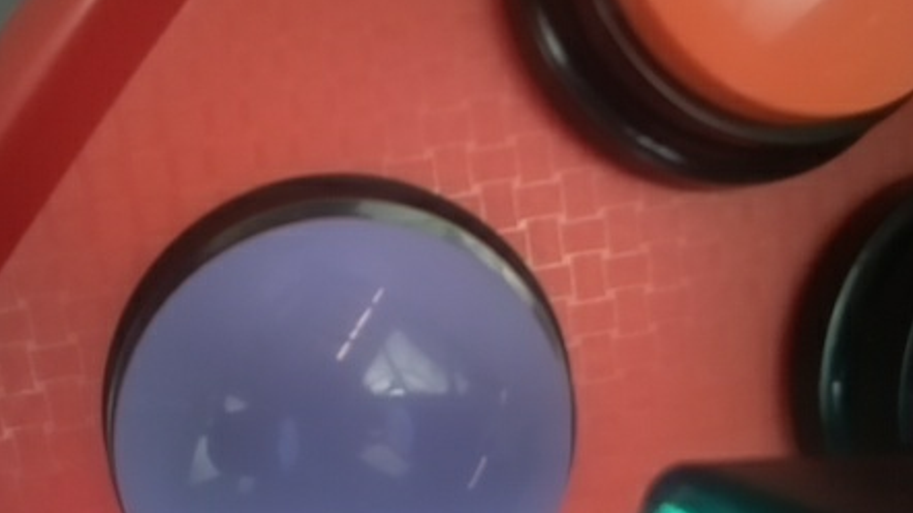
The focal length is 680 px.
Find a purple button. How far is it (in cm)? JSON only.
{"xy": [343, 439], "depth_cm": 10.0}
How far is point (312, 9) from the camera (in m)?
0.13
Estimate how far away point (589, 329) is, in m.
0.14
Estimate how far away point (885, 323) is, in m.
0.12
